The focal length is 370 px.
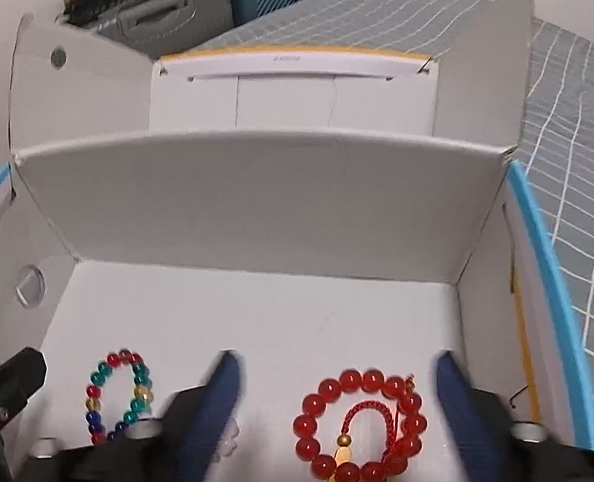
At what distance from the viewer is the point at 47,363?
0.231 metres

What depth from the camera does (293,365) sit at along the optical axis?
0.222 meters

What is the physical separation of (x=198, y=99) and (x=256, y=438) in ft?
1.207

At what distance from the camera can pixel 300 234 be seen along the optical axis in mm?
234

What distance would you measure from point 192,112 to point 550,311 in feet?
1.356

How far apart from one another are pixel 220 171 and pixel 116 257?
0.474 feet

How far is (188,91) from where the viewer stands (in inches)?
15.95

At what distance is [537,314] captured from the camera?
123 millimetres

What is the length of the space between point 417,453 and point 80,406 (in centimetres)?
22.7

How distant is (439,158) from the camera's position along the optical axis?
0.175m

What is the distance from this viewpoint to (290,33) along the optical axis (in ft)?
2.363

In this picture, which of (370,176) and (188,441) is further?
(370,176)

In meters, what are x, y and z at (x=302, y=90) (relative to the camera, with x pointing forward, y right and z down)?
(0.390, 0.002, -0.170)

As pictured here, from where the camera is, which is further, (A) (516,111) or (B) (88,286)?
(B) (88,286)

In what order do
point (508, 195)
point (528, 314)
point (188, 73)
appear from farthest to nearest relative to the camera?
point (188, 73) > point (508, 195) > point (528, 314)

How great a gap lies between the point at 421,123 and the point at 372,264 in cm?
21.4

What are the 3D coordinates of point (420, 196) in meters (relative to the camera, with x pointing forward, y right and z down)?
(0.196, 0.068, -0.026)

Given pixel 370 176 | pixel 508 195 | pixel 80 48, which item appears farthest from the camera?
pixel 80 48

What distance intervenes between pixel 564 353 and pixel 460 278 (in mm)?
144

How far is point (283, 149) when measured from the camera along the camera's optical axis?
0.618 feet

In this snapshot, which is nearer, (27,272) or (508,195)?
(508,195)

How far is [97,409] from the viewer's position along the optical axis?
203mm

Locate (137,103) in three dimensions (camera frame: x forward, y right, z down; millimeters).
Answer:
(386, -193, -164)
